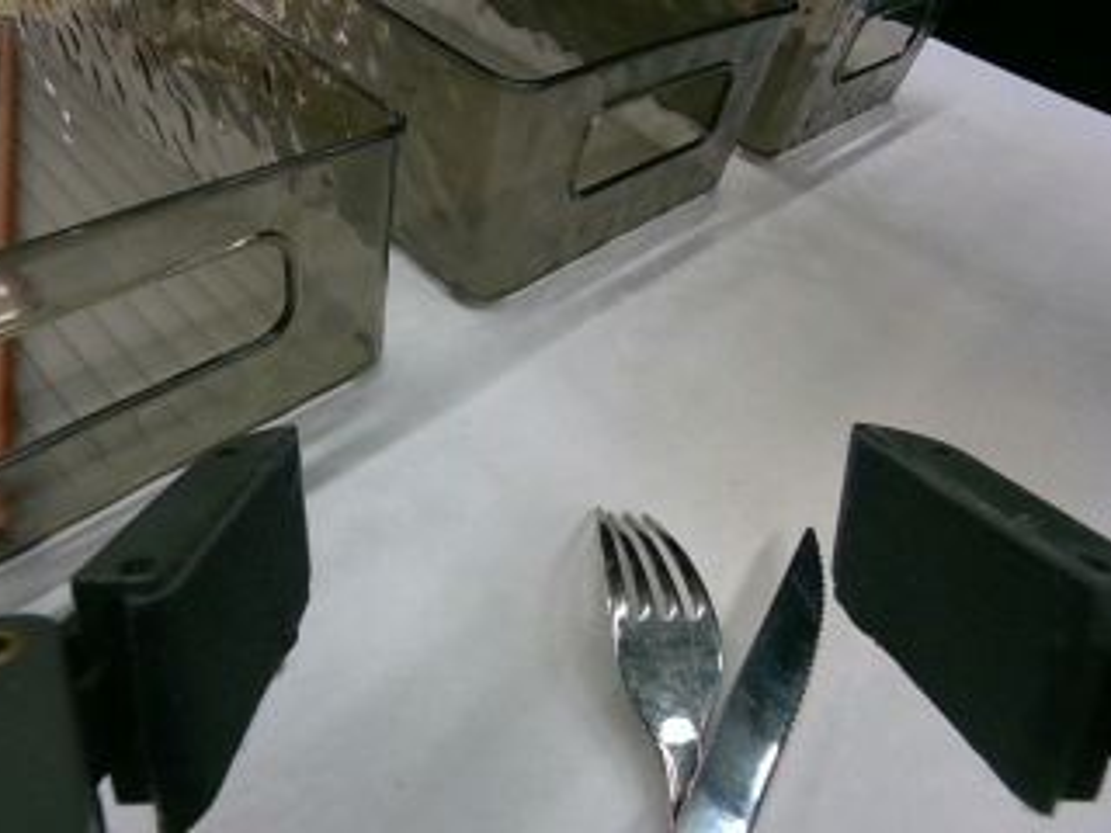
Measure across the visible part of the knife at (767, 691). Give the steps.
Actual size: about 1.5 cm
Edge pixels: (736, 679), (801, 704)
Size in pixels = sqrt((801 - 736)^2 + (704 - 679)^2) = 70 px
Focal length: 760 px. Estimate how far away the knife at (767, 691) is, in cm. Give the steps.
Distance = focal length * actual size / size in pixels = 760 * 1.5 / 70 = 16.3 cm
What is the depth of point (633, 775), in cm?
15.9
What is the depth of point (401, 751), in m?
0.155
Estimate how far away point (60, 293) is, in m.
0.132
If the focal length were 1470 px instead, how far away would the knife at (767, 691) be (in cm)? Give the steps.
Distance = focal length * actual size / size in pixels = 1470 * 1.5 / 70 = 31.5 cm
